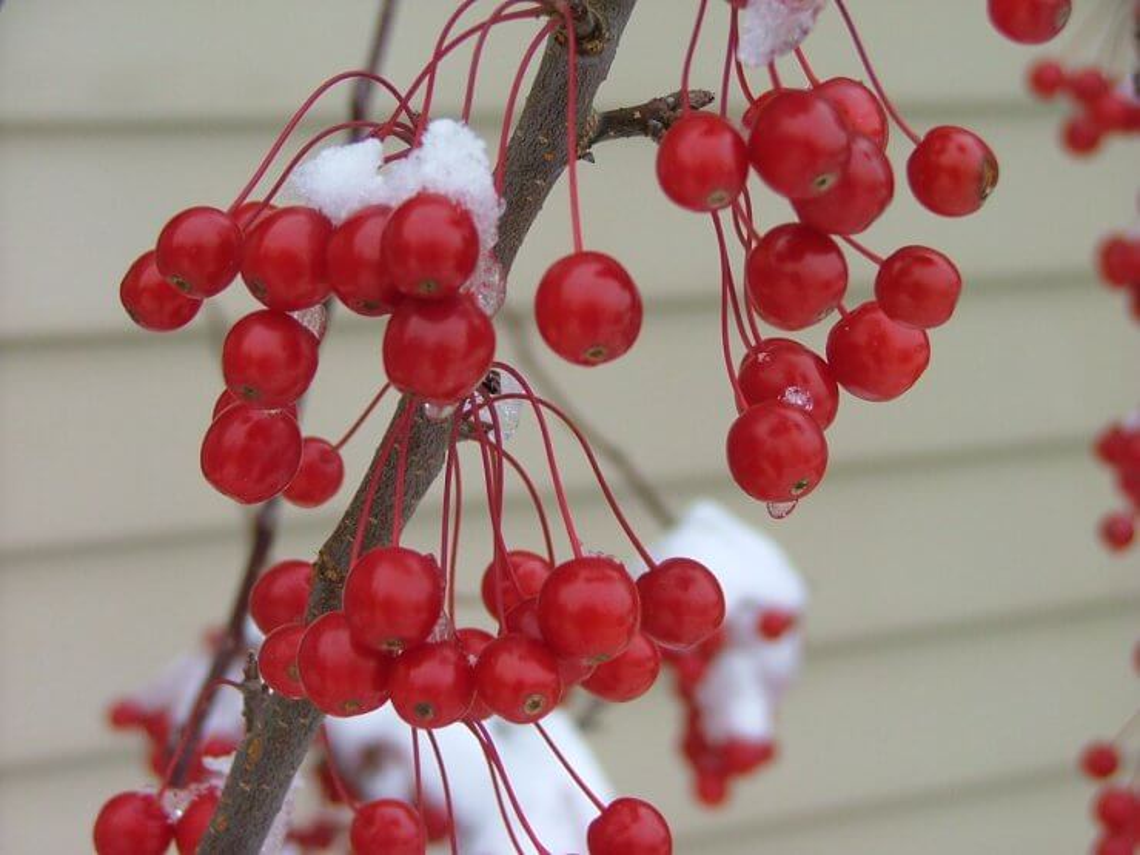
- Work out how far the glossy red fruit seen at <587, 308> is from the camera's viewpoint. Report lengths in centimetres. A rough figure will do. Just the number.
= 19
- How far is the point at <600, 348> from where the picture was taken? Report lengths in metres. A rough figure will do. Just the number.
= 0.19
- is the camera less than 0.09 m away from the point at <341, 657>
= No.
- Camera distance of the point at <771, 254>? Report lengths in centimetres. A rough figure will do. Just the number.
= 20
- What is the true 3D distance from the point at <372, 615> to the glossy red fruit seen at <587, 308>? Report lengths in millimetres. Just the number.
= 37
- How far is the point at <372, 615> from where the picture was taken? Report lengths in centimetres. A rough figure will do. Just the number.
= 20
